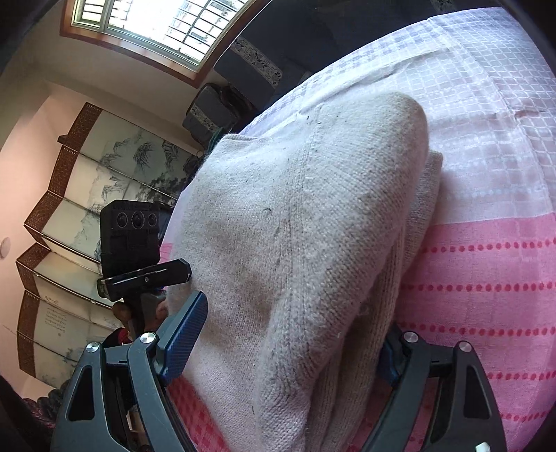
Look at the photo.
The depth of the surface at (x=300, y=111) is 25.4 cm.
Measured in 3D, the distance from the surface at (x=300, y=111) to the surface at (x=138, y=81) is 198.6 cm.
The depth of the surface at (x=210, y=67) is 112.6 cm.
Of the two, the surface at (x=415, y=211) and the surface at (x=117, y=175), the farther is the surface at (x=117, y=175).
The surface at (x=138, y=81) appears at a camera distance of 121.4 cm.
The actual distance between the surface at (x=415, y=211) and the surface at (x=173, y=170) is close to 221.9 cm.
